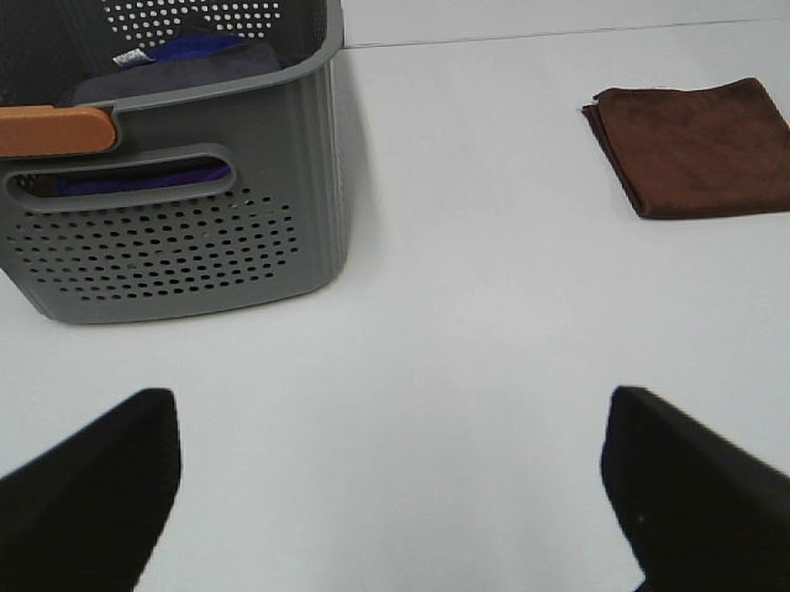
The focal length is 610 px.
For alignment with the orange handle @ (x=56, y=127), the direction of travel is left.
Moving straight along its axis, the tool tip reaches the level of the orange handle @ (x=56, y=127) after 19.1 cm.
